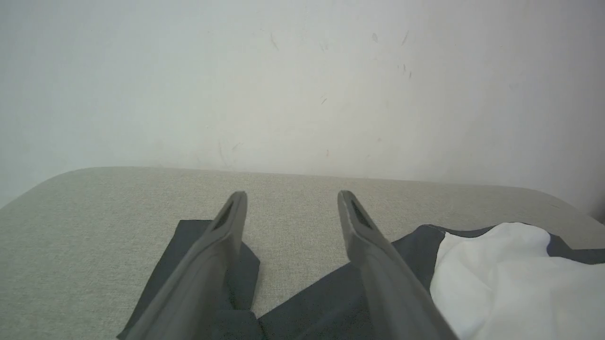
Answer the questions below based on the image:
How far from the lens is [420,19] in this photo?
1.488 ft

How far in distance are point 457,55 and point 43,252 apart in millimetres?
744

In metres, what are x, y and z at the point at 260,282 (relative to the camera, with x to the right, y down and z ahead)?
(-0.039, 0.118, 0.232)

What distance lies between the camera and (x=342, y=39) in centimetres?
46.5

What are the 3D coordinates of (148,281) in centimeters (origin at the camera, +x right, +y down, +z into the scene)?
(-14.7, 11.4, 22.3)

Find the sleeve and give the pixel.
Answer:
(188, 246)

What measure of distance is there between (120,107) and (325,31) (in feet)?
1.529

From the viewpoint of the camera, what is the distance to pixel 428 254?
10.75 inches

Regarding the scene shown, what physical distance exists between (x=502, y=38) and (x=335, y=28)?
366 millimetres

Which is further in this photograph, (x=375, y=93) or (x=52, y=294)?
(x=375, y=93)

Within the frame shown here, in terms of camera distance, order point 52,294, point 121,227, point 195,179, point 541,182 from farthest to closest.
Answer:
point 541,182 → point 195,179 → point 121,227 → point 52,294

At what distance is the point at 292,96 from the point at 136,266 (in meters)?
0.409

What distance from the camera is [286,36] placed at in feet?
1.500

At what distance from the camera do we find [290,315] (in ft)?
0.669

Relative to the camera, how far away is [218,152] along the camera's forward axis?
0.573 meters

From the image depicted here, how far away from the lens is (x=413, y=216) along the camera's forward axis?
0.354m

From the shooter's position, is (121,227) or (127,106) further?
(127,106)

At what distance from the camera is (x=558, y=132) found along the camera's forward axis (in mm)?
597
